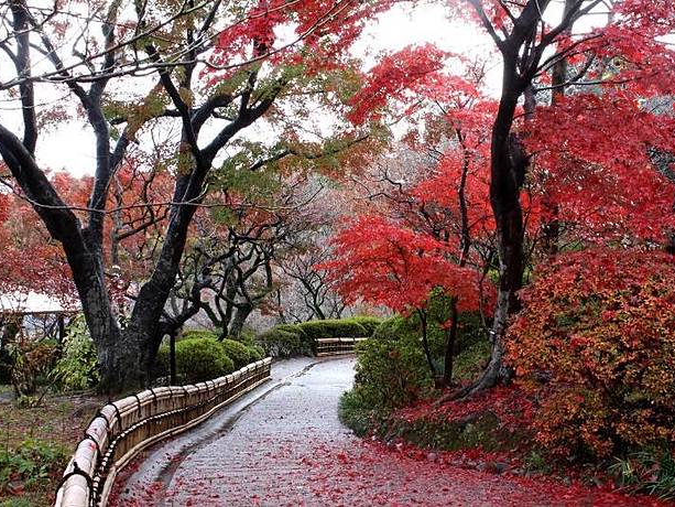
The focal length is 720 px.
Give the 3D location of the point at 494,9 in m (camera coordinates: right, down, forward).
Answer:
(2.14, -3.32, 9.76)

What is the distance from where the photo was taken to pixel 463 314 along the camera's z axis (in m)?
17.1

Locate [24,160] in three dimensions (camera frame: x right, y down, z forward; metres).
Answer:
(-5.29, -1.57, 12.15)

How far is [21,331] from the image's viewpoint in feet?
47.3

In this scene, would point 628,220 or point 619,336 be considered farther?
point 628,220

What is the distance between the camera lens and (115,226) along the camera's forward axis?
18147mm

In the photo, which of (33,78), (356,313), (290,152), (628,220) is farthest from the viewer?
(356,313)

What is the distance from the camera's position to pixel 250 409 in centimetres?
1718

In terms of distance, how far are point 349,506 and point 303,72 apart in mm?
8069

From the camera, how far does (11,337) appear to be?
17.8 metres

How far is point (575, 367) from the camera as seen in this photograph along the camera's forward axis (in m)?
7.72

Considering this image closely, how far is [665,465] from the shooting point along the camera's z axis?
7011 millimetres

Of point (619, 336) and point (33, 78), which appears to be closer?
point (33, 78)

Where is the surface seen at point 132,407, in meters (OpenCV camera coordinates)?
(-2.63, 1.97, 9.22)

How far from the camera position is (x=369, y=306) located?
42618 mm

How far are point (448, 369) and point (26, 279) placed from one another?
9.67 m

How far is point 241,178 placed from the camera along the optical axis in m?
14.3

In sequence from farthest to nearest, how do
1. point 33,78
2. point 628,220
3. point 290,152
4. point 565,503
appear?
1. point 290,152
2. point 628,220
3. point 565,503
4. point 33,78

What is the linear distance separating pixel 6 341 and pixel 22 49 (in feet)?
25.2

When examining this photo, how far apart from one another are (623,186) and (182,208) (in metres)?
7.74

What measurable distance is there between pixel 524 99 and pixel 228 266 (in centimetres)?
1305

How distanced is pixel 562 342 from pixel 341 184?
9.75m

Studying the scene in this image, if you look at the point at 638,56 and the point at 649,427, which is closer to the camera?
the point at 649,427
